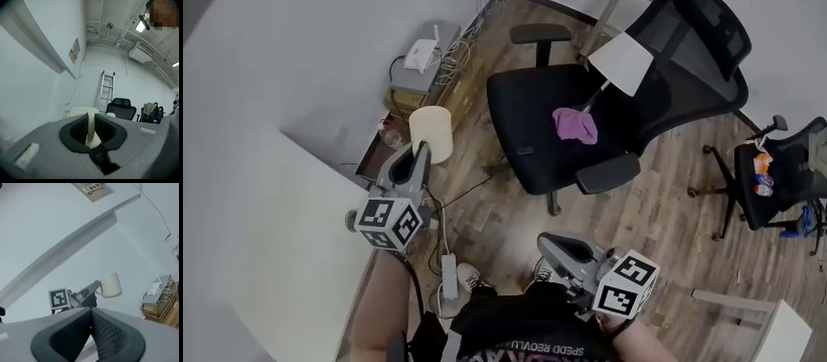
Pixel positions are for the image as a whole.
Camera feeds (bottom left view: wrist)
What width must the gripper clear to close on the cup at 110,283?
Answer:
0.074 metres
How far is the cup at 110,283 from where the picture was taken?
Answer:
0.349 metres
